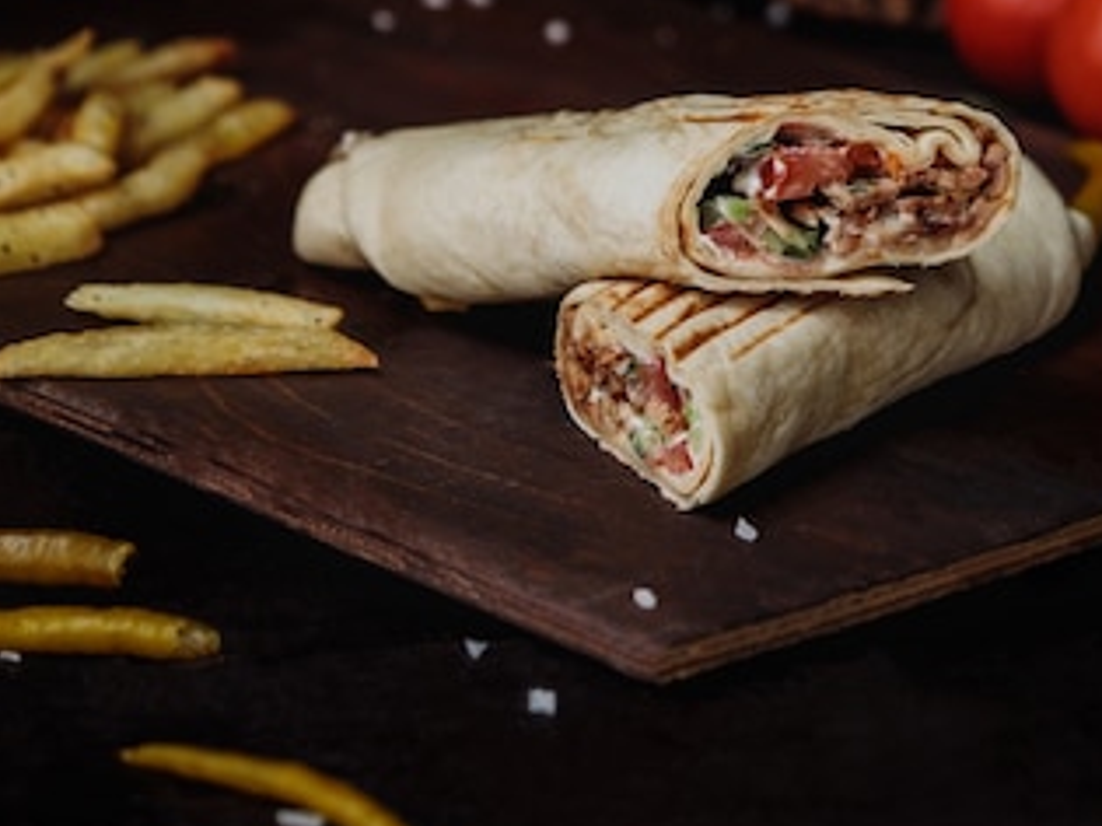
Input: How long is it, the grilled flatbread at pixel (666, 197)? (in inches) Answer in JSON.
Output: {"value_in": 5.9}
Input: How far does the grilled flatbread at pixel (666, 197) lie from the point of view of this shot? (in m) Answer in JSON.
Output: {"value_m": 1.251}
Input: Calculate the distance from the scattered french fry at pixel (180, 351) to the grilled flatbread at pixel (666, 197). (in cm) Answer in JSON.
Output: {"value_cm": 10.9}
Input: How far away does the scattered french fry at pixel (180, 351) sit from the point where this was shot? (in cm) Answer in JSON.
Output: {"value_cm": 127.8}
